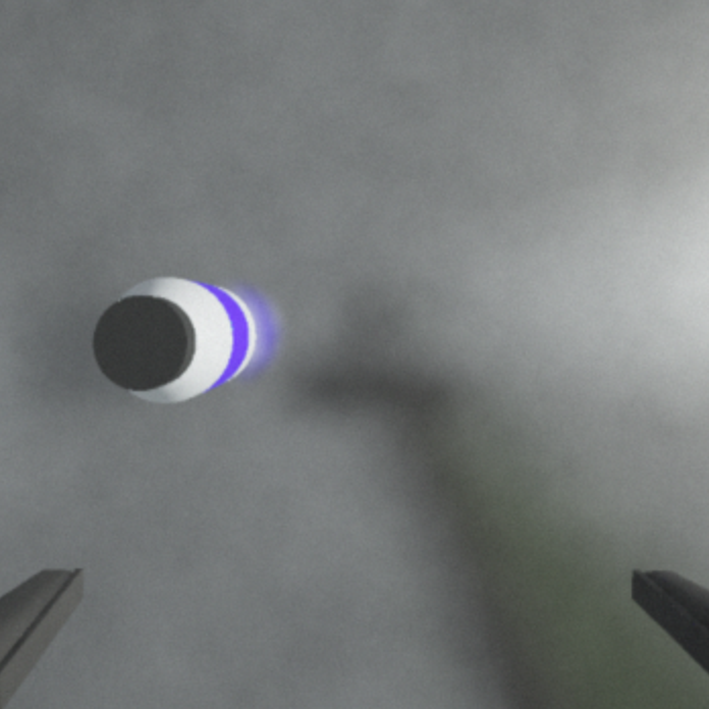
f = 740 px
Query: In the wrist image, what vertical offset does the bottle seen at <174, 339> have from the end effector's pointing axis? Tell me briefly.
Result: 4.1 centimeters up relative to the gripper axis.
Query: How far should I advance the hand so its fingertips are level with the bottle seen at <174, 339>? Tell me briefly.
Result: Estimated 8.7 centimeters.
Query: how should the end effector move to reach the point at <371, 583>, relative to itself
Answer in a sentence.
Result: Shift 1.7 centimeters to the right, 7.0 centimeters down and 16.9 centimeters forward.
